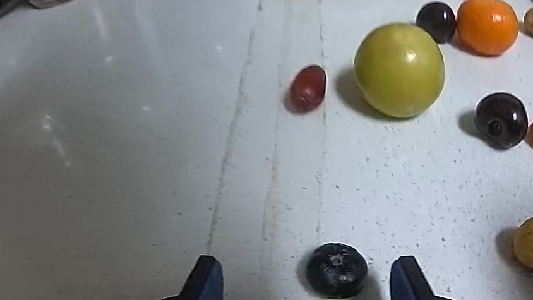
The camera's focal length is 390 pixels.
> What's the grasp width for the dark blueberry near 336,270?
0.022 m
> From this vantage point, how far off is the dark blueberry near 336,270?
0.133 m
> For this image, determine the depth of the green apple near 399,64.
0.174 m
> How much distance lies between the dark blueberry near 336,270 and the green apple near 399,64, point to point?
0.099 m
